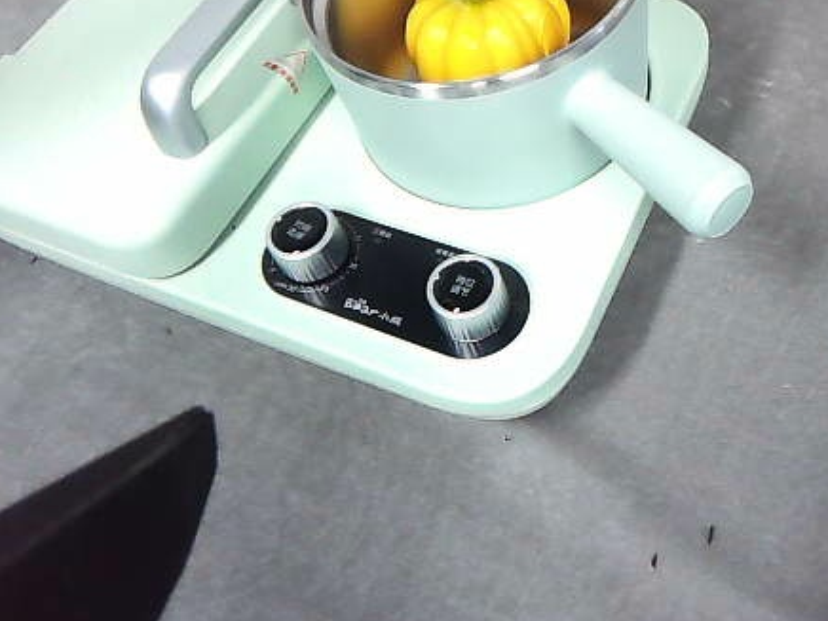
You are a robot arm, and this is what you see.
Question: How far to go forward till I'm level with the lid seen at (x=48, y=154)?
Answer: Approx. 12 in.

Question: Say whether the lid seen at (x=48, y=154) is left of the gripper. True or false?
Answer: True.

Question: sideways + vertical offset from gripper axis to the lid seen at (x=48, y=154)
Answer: 9 in to the left and 2 in down.

